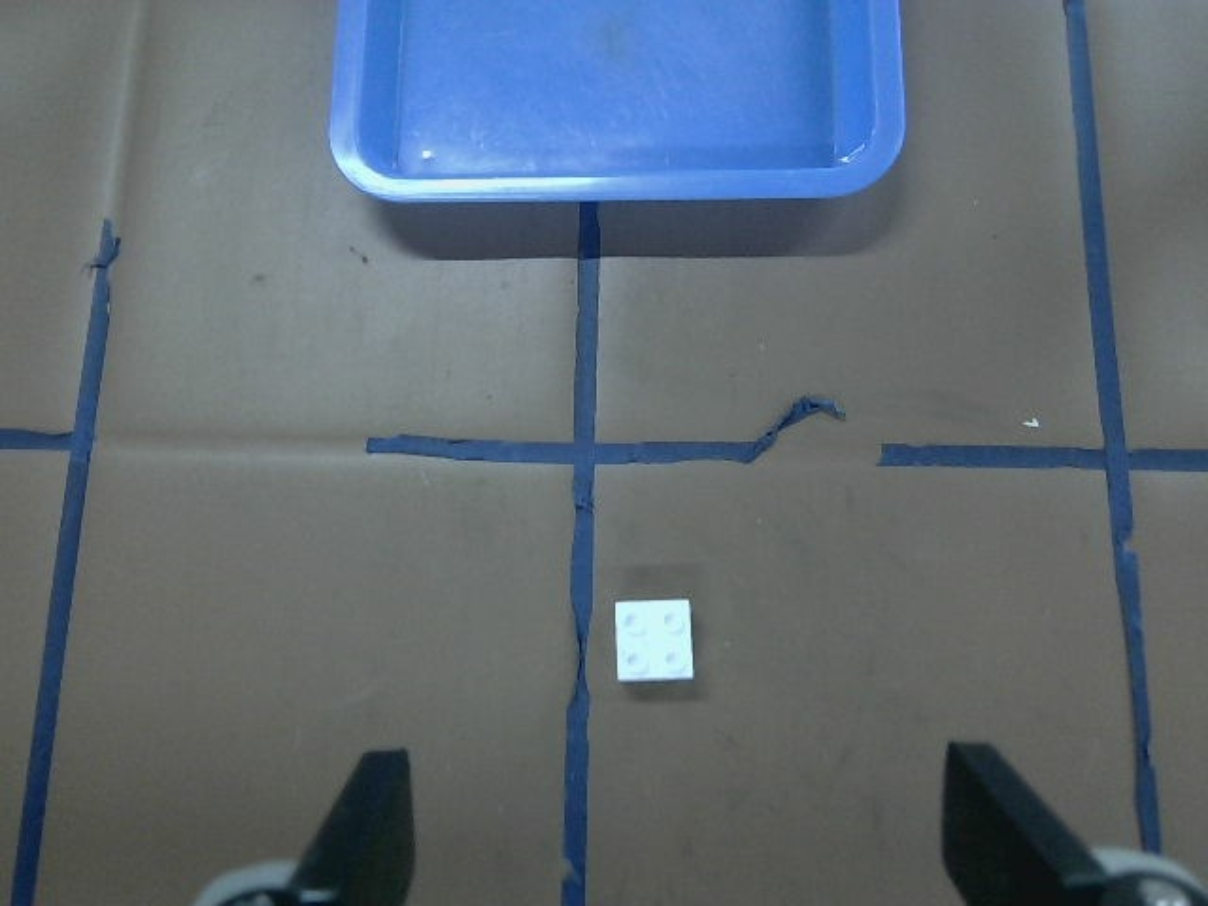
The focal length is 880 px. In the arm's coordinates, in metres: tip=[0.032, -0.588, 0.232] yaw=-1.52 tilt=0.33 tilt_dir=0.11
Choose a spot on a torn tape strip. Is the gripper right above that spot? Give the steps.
Torn tape strip: pixel (99, 319)
Where the gripper would land: (651, 697)
Gap right in the picture ≈ -0.264 m
Gap up in the picture ≈ 0.184 m
Picture right, in the arm's axes = (cos(yaw), sin(yaw)) = (cos(-1.52), sin(-1.52)) = (0.051, -0.999)
Picture up, in the arm's axes = (-sin(yaw), cos(yaw)) = (0.999, 0.051)
Move = gap right * picture right + gap up * picture up = -0.264 * (0.051, -0.999) + 0.184 * (0.999, 0.051) = (0.170, 0.273) m
Target = tip + move = (0.032, -0.588) + (0.170, 0.273) = (0.202, -0.315) m
Length of the move = sqrt(0.170^2 + 0.273^2) = 0.322 m
Lined up (within 0.02 m)? 0.322 >= 0.02, so no
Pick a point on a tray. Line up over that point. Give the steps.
Tray: pixel (463, 99)
Where the gripper would land: (651, 697)
Gap right in the picture ≈ -0.084 m
Gap up in the picture ≈ 0.293 m
Picture right, in the arm's axes = (cos(yaw), sin(yaw)) = (cos(-1.52), sin(-1.52)) = (0.051, -0.999)
Picture up, in the arm's axes = (-sin(yaw), cos(yaw)) = (0.999, 0.051)
Move = gap right * picture right + gap up * picture up = -0.084 * (0.051, -0.999) + 0.293 * (0.999, 0.051) = (0.288, 0.099) m
Target = tip + move = (0.032, -0.588) + (0.288, 0.099) = (0.320, -0.489) m
Length of the move = sqrt(0.288^2 + 0.099^2) = 0.305 m
Already lined up (within 0.02 m)? 0.305 >= 0.02, so no
